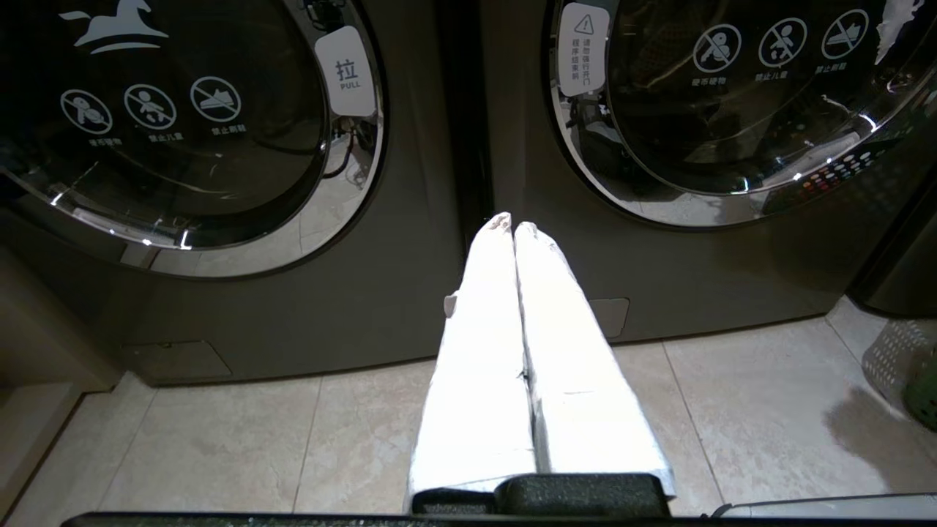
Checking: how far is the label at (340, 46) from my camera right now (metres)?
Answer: 0.524
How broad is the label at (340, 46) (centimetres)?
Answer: 5.3
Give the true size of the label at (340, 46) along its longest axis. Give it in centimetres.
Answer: 9.4
